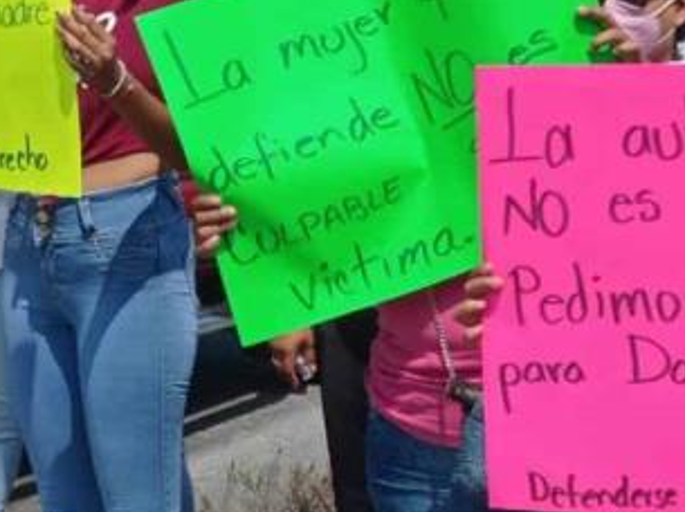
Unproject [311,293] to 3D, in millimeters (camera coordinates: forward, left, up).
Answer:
(3238, 48, -56)

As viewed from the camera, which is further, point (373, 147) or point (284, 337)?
point (284, 337)

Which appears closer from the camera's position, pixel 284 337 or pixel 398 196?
pixel 398 196

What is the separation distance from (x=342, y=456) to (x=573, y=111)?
1774 millimetres

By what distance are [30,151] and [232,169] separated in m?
0.55

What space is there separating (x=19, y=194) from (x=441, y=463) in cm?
117

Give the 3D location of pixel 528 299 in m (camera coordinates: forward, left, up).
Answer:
(2.85, -0.25, -0.06)

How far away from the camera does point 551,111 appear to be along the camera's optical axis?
2.83m

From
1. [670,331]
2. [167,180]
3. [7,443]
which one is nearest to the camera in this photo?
[670,331]

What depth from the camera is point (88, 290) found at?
3803 millimetres

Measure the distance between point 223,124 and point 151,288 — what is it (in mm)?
641

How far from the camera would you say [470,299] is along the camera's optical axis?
295 cm

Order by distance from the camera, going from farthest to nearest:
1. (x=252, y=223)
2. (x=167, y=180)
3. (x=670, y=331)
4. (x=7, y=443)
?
1. (x=7, y=443)
2. (x=167, y=180)
3. (x=252, y=223)
4. (x=670, y=331)

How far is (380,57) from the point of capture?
125 inches

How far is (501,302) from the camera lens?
2.87 meters

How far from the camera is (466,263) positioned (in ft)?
10.3

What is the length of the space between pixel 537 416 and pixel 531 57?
56cm

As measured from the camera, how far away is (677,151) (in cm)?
275

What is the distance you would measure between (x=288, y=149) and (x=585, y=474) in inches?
29.0

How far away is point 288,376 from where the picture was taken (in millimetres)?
3921

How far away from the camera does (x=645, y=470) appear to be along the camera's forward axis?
2801mm

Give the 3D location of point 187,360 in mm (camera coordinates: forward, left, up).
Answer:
(3940, 286, -193)

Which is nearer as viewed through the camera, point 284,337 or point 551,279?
point 551,279
